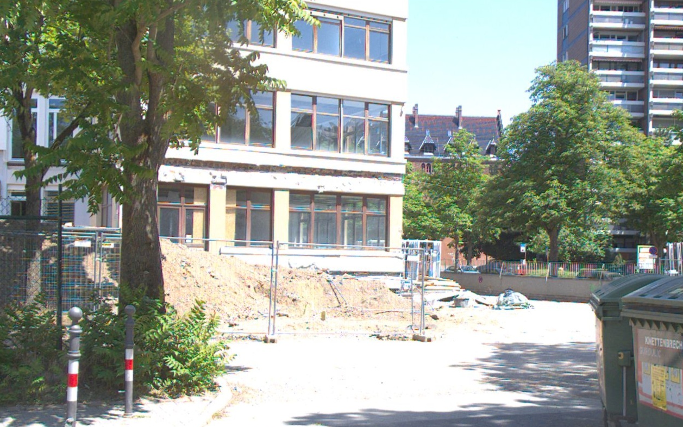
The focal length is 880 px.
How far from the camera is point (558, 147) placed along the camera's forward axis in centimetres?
4984

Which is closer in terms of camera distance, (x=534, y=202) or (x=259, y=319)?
(x=259, y=319)

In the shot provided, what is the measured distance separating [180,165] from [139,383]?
2838 centimetres

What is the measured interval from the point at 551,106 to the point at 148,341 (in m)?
41.6

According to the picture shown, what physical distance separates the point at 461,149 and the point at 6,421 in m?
53.8

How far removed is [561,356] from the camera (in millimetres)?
15592

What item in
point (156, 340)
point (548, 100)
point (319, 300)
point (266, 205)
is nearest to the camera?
point (156, 340)

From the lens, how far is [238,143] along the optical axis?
1514 inches

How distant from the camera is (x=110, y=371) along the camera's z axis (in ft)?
31.3

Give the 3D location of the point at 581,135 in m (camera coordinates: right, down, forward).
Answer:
(13.63, -4.23, 49.47)

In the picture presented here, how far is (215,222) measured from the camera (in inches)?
1483

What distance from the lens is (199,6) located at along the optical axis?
7.38m

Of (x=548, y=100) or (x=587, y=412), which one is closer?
(x=587, y=412)

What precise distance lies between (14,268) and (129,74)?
1264 cm

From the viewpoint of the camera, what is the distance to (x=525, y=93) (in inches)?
2040

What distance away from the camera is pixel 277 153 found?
39.0m

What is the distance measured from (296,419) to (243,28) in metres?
3.45

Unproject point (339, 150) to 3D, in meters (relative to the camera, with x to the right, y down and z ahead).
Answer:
(-0.08, -2.77, 40.59)

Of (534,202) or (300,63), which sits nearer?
(300,63)

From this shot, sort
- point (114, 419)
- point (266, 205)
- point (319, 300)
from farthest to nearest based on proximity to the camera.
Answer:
1. point (266, 205)
2. point (319, 300)
3. point (114, 419)

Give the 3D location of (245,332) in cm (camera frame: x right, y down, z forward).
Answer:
(-208, 247, 1913)

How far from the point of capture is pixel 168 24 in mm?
10815

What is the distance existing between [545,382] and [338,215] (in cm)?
2914
